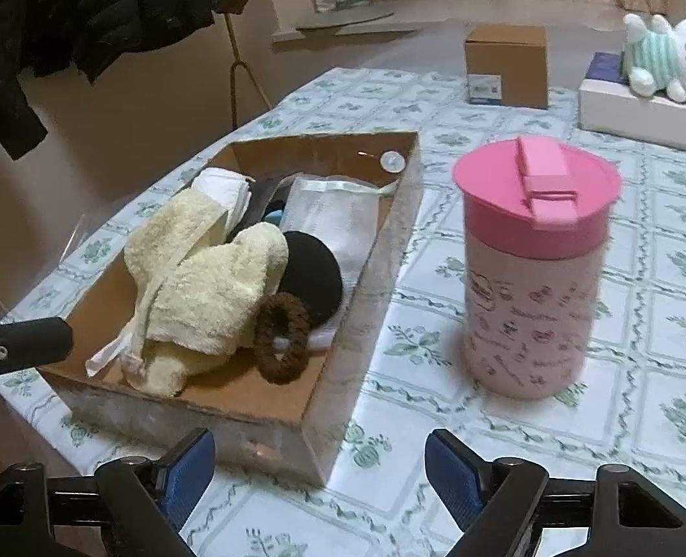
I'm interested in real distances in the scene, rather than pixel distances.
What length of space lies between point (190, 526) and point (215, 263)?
0.556ft

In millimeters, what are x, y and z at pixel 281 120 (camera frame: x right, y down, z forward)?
(-95, -252, 739)

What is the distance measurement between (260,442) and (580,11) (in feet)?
6.325

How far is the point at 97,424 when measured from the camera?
31.5 cm

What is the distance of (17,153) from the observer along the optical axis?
85.0 cm

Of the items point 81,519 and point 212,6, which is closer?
point 81,519

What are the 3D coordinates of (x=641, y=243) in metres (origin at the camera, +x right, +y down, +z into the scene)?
(0.270, -0.037, 0.379)

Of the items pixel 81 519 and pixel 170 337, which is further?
pixel 170 337

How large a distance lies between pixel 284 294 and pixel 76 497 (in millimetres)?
256

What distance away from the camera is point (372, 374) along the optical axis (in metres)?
0.318

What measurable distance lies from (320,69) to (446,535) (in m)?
1.791

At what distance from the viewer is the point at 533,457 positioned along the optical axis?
24.9cm

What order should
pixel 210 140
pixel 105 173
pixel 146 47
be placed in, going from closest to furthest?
pixel 146 47
pixel 105 173
pixel 210 140

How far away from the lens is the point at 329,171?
510 mm

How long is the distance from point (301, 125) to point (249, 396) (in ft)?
1.617

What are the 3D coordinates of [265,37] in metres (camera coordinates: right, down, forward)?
(-0.293, -0.969, 1.753)

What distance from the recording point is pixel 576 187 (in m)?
0.219

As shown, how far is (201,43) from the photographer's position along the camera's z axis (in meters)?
1.562

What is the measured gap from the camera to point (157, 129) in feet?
5.132

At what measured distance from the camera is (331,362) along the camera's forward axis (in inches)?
9.99

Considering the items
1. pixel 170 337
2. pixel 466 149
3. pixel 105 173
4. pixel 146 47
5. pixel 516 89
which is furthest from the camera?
pixel 105 173

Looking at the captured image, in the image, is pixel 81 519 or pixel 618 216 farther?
pixel 618 216

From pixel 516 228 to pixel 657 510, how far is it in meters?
0.168
